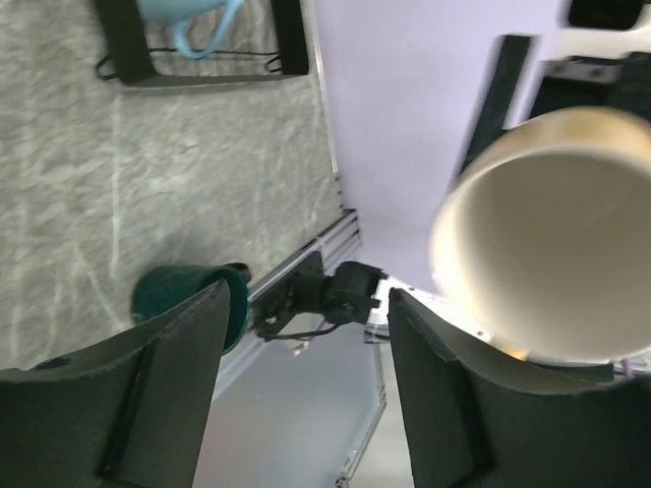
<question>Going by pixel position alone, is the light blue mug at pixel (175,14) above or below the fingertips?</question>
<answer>Above.</answer>
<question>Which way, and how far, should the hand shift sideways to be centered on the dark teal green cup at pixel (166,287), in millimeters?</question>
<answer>Left by 147 millimeters.</answer>
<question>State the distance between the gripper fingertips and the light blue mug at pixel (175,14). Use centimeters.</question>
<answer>34.3 centimeters.</answer>
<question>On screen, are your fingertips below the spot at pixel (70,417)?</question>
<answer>No.</answer>
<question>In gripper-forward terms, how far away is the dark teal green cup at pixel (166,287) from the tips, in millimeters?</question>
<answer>129 millimeters.</answer>
